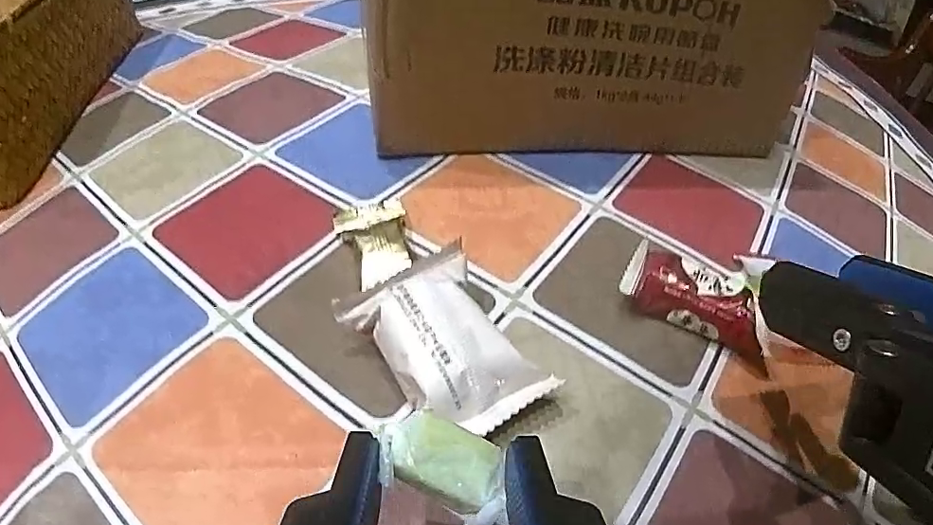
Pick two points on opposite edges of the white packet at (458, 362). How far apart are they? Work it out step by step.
Actual span ≈ 5.7 cm
Edge pixels: (394, 277), (504, 422)
Span in the image = sqrt((504 - 394)^2 + (422 - 277)^2) = 182 px
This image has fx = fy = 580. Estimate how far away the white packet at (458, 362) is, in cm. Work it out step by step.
Depth = focal length * actual span / span in the image = 580 * 5.7 / 182 = 18.2 cm
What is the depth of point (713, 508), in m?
0.161
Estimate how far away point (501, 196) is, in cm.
25.9
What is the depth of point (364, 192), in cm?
25.8
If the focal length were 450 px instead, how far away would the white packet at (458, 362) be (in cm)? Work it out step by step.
Depth = focal length * actual span / span in the image = 450 * 5.7 / 182 = 14.1 cm
